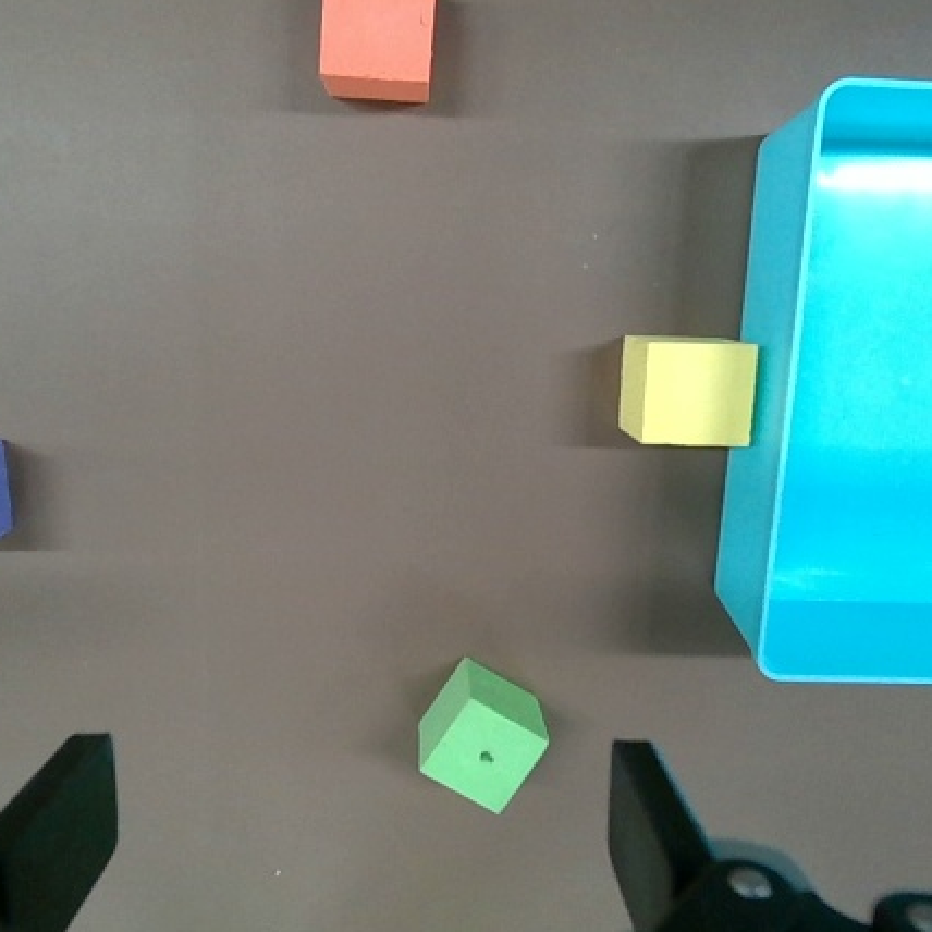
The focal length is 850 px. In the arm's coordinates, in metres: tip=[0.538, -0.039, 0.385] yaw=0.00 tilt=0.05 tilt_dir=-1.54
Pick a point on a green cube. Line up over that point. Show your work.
Green cube: pixel (480, 737)
Where the gripper would land: (402, 441)
Gap right in the image: about 0.047 m
Gap up in the image: about -0.181 m
Image right, in the arm's axes = (cos(yaw), sin(yaw)) = (cos(0.00), sin(0.00)) = (1.000, 0.000)
Image up, in the arm's axes = (-sin(yaw), cos(yaw)) = (0.000, 1.000)
Move = gap right * image right + gap up * image up = 0.047 * (1.000, 0.000) + (-0.181) * (0.000, 1.000) = (0.047, -0.181) m
Goal = tip + move = (0.538, -0.039) + (0.047, -0.181) = (0.585, -0.220) m
Length of the move = sqrt(0.047^2 + (-0.181)^2) = 0.187 m
Lined up before moving (within 0.02 m)? 0.187 >= 0.02, so no
